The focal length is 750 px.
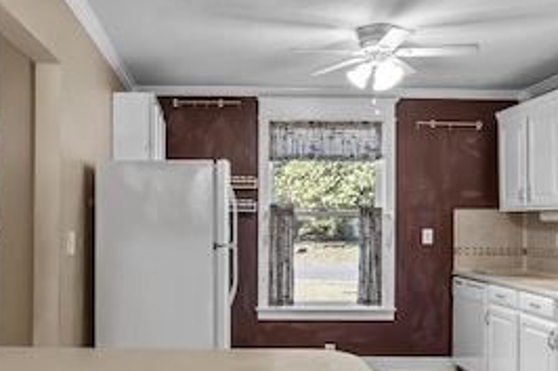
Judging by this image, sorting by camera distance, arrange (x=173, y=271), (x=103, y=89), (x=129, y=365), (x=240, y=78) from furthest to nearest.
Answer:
(x=240, y=78), (x=103, y=89), (x=173, y=271), (x=129, y=365)

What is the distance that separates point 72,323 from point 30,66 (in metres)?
1.24

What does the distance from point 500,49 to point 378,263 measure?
81.3 inches

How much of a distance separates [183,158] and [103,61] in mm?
1632

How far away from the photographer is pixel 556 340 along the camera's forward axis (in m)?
4.33

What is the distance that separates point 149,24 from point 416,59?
1.83m

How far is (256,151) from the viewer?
5990 millimetres

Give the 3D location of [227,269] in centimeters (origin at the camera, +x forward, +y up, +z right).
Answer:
(397, -45, -28)

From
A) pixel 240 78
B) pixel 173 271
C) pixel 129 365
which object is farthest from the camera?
pixel 240 78

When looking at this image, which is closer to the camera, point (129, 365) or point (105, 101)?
point (129, 365)

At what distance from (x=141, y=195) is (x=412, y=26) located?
174 cm

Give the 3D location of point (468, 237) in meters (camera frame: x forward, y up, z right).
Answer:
(6.17, -0.43, 1.53)

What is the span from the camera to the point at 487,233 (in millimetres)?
6185

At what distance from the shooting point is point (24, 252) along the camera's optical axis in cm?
330

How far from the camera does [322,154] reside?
609cm

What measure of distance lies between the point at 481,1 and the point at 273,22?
1.05 m

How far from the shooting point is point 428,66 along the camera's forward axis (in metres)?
5.21

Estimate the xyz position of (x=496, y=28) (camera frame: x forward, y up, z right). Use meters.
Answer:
(4.26, 0.86, 1.19)

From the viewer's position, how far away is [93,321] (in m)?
3.95

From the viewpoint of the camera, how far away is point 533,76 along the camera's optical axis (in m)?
5.62

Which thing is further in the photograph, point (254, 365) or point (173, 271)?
point (173, 271)

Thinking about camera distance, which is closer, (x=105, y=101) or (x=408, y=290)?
(x=105, y=101)

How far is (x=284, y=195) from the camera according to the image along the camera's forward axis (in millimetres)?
6045
